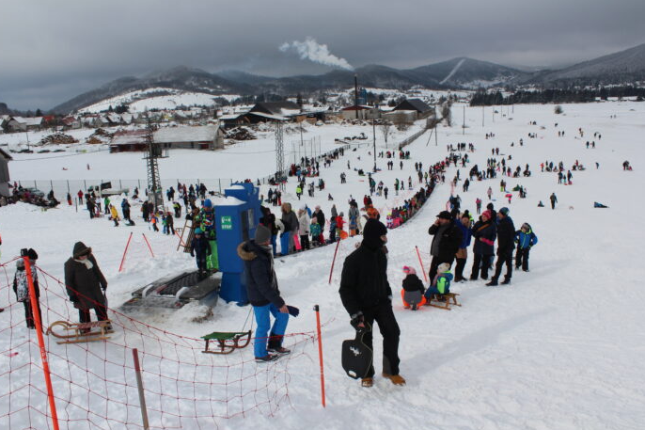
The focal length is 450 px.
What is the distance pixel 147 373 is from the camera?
15.6 feet

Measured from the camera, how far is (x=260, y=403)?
4142 millimetres

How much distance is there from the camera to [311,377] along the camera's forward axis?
4.66 m

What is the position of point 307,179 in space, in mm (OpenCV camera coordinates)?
(-1163, -2865, 35722)

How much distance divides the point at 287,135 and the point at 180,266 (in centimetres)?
6701

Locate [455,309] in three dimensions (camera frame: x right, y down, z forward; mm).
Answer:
(2131, 1505, 7127)

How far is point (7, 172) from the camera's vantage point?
1321 inches

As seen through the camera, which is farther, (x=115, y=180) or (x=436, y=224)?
(x=115, y=180)

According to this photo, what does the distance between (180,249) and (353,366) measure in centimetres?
938

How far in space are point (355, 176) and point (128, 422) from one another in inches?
1358

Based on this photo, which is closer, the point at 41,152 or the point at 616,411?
the point at 616,411

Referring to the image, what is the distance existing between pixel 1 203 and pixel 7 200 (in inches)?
38.0

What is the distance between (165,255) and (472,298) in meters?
7.05

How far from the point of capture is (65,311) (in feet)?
22.5

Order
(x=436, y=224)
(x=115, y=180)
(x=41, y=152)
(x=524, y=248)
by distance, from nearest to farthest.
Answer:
1. (x=436, y=224)
2. (x=524, y=248)
3. (x=115, y=180)
4. (x=41, y=152)

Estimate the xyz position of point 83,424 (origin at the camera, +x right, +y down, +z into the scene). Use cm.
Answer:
(-200, 175, 374)

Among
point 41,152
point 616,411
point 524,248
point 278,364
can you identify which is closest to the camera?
point 616,411

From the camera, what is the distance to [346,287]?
4160mm

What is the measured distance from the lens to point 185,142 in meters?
61.0

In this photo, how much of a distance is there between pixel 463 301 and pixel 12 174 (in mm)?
49887

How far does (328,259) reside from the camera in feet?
32.9

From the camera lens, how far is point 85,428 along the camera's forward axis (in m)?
3.70

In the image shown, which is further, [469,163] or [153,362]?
[469,163]
